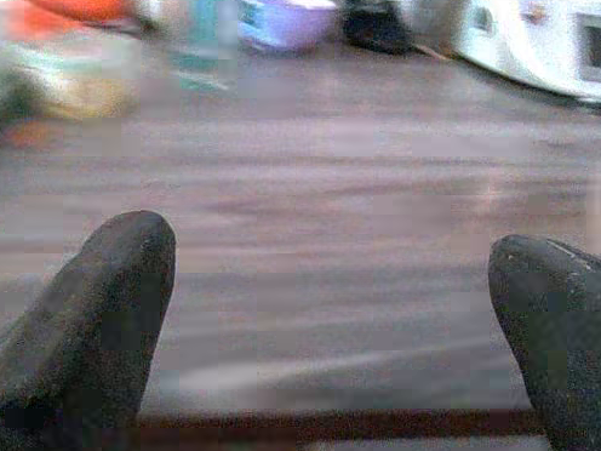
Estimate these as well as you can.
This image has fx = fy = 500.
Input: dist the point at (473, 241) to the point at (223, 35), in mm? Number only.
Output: 291
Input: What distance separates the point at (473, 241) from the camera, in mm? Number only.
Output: 246
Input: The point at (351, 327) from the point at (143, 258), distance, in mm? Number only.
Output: 117
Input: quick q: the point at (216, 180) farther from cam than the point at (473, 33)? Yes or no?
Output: no
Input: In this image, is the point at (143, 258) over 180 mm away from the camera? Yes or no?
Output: no
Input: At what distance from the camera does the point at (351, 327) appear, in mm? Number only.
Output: 186
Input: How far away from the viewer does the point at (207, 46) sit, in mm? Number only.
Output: 422
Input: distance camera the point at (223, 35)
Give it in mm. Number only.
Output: 422
